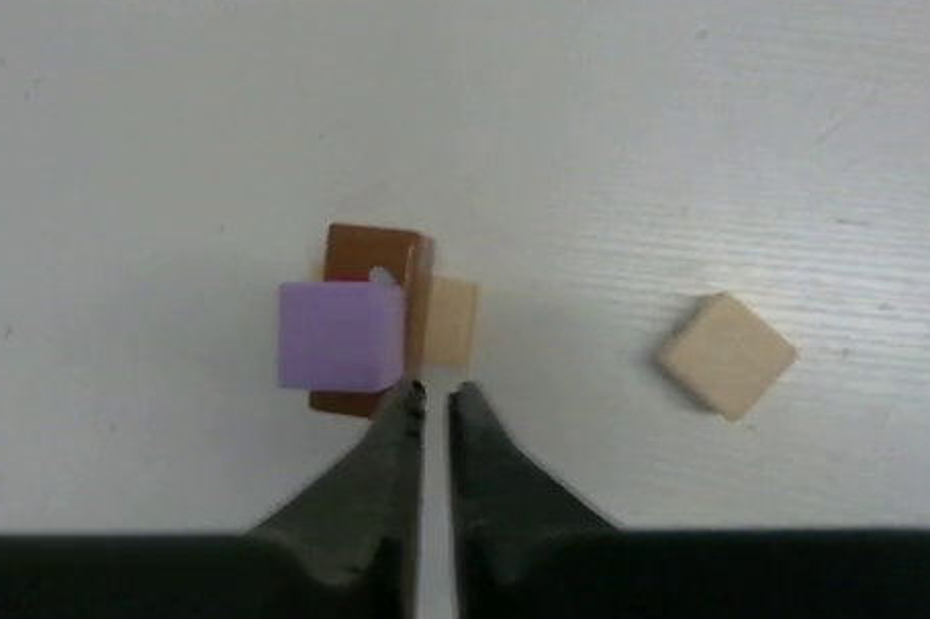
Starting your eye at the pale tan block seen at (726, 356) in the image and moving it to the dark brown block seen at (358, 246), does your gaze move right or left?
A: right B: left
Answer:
B
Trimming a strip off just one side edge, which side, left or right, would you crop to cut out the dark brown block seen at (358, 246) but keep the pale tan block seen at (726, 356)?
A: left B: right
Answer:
A
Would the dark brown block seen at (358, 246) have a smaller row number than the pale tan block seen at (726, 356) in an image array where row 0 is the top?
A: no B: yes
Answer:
B
